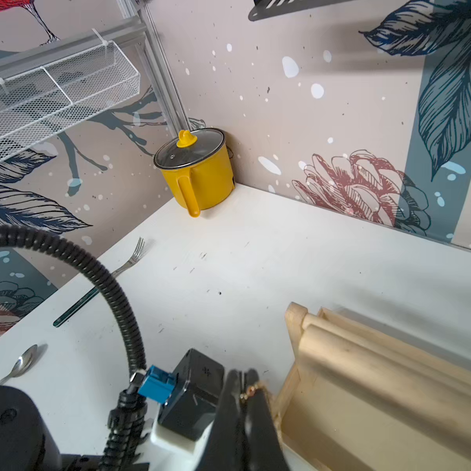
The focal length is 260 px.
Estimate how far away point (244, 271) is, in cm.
47.6
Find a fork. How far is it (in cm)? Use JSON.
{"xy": [133, 260], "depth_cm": 56.7}
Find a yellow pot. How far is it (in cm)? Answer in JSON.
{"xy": [193, 162], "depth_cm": 54.6}
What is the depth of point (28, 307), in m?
0.593
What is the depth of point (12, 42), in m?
0.459
